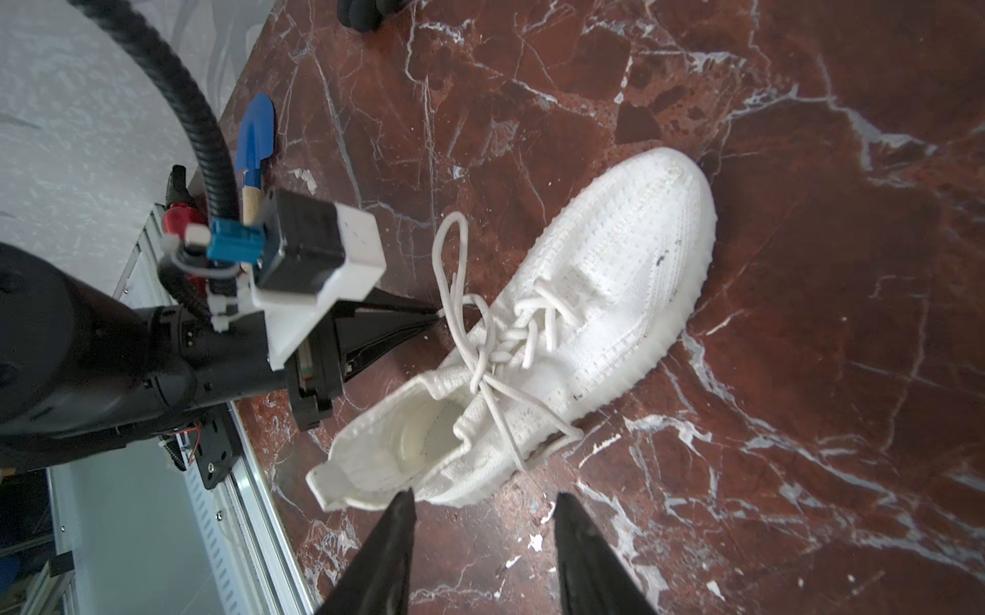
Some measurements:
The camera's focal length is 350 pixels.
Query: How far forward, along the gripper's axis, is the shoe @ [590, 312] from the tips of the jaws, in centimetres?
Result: about 9.9 centimetres
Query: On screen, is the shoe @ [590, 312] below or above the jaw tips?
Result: above
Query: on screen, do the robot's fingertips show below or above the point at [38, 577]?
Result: above
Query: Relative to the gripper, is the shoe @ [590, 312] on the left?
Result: nope
